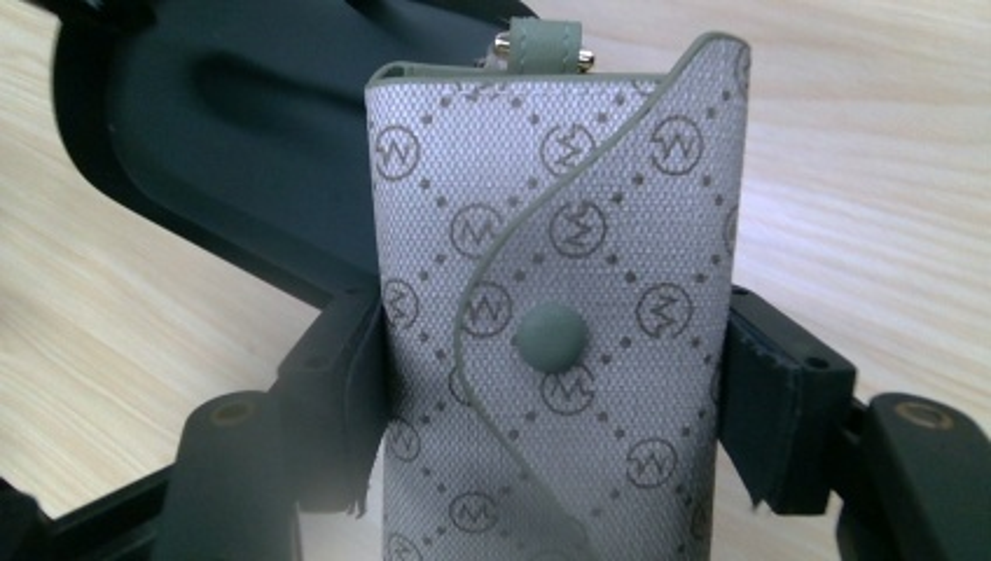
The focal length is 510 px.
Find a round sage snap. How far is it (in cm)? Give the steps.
Position in the image: (552, 340)
Edges: (536, 370), (567, 307)
Apparent span = sqrt((567 - 536)^2 + (370 - 307)^2) = 70 px
Actual span: about 1.0 cm
Distance = focal length * actual span / apparent span = 510 * 1.0 / 70 = 7.3 cm
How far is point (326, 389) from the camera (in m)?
0.066
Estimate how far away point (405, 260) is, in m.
0.076
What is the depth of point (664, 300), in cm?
7.3
